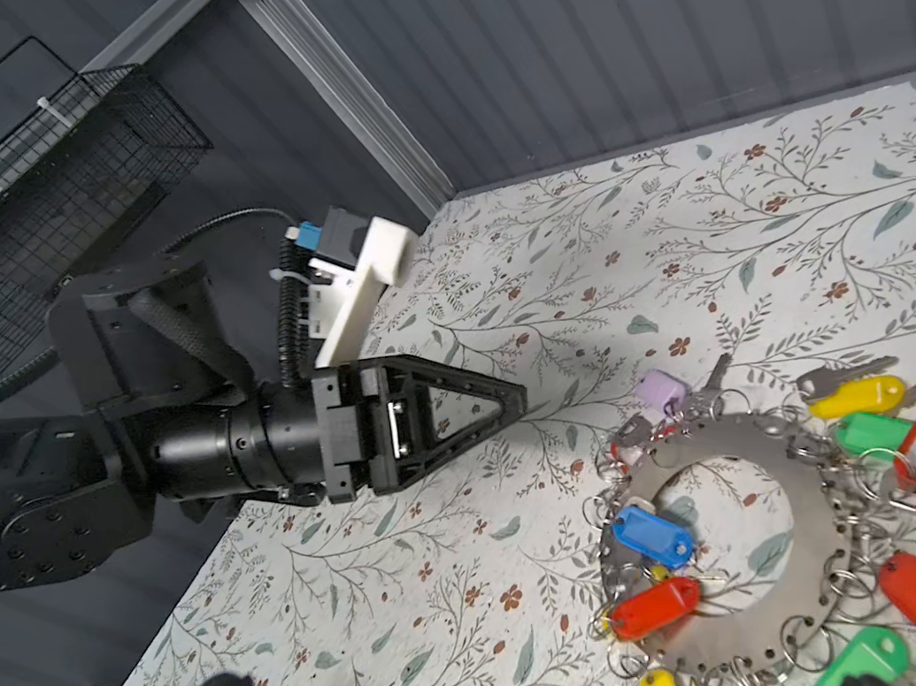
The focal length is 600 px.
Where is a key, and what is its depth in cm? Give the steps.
Position in the image: (652, 534)
Edges: (615, 519), (694, 556)
Size in the image = sqrt((694 - 615)^2 + (556 - 519)^2) = 87 px
True size ≈ 5.2 cm
Depth = focal length * true size / size in the image = 600 * 5.2 / 87 = 35.9 cm
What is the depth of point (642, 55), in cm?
58.8
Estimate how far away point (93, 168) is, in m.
0.635
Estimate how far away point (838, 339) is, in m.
0.358
